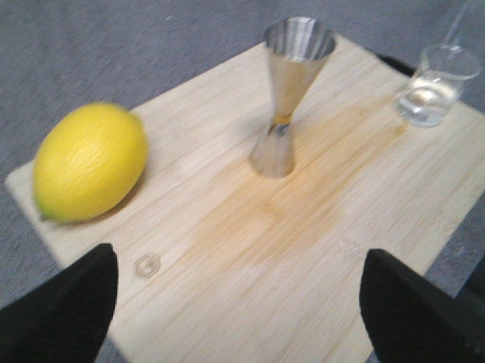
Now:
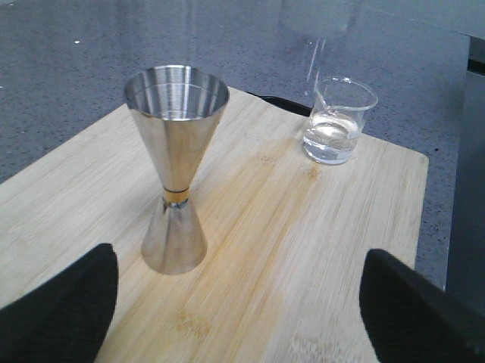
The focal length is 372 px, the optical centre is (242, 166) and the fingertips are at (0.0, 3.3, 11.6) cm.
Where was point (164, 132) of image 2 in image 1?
[284, 68]
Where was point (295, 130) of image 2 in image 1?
[397, 90]
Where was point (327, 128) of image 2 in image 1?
[425, 92]
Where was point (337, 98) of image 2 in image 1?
[441, 65]
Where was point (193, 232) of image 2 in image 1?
[288, 152]
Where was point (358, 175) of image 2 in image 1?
[442, 139]
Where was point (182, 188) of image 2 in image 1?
[288, 113]
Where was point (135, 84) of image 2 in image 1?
[273, 29]
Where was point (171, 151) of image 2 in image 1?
[287, 84]
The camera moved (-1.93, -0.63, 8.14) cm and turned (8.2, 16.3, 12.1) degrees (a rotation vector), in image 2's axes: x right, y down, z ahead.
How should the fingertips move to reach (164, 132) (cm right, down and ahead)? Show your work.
In image 1: (284, 68)
Lens distortion: small
With the camera's turn undone = (284, 68) rotated by (-8.2, -16.3, -12.1) degrees = (162, 127)
Shift in y = 127 - 132 = -5 px, too small to triangulate
Depth by eye ≈ 16.1 cm
Right of the camera = (x - centre x) * depth / focal length = (164 - 242) * 16.1 / 372 = -3.4 cm
Down from the camera = (y - centre y) * depth / focal length = (132 - 166) * 16.1 / 372 = -1.5 cm
From the fingertips = (right, down, depth) - fingertips = (-3.4, -1.5, 16.1) - (0.0, 3.3, 11.6) = (-3.4, -4.8, 4.5) cm
Would closing now pinch that exact spot? no
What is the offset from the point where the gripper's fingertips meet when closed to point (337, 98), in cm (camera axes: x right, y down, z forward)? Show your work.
In image 1: (441, 65)
Lens distortion: small
With the camera's turn undone = (441, 65) rotated by (-8.2, -16.3, -12.1) degrees = (300, 103)
Shift in x = 300 - 337 = -37 px
Pixels from centre = 300 - 242 = 58 px
Depth = (focal length * move right - pixels from centre * move ahead) / shift = (372 * (-1.93) - 58 * 8.14) / (-37) = (-717.96 - 472.12) / (-37) = -1190.08 / (-37) = 32.2 cm
Right of the camera ≈ 8.1 cm
Down from the camera ≈ -5.8 cm
From the fingertips = (right, down, depth) - fingertips = (8.1, -5.8, 32.2) - (0.0, 3.3, 11.6) = (8.1, -9.1, 20.6) cm
Would closing now pinch that exact spot? no
